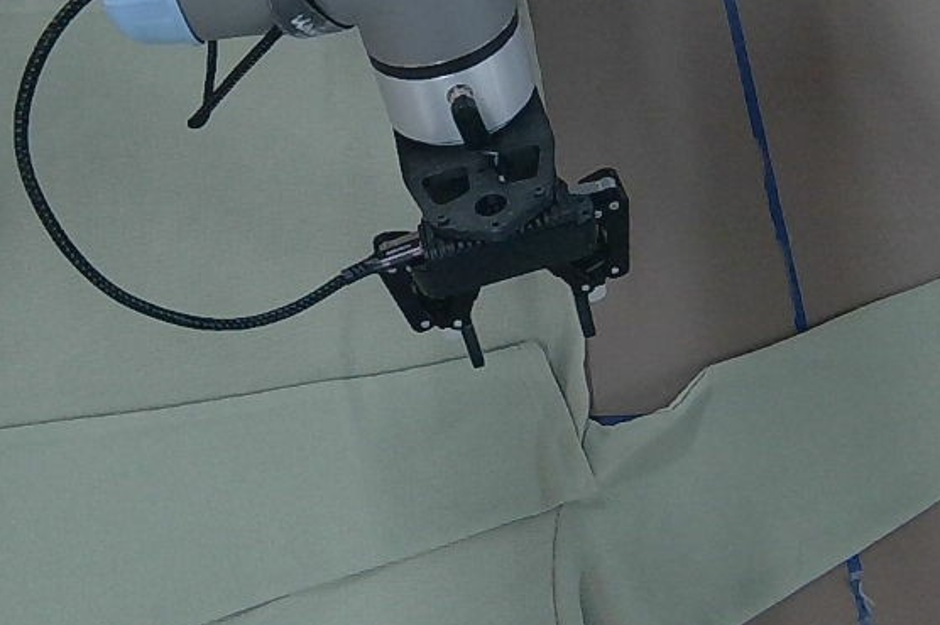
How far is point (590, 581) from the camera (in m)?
0.79
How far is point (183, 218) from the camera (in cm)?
89.0
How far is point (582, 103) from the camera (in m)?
0.96
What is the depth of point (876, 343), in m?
0.88
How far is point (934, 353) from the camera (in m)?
0.88
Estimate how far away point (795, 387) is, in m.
0.87
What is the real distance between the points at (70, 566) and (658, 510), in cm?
40.7
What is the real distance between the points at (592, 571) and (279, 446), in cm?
23.0
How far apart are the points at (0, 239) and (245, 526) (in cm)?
28.5
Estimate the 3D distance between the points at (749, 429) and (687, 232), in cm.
16.5
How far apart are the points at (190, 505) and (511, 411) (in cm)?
23.8
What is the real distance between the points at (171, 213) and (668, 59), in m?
0.44
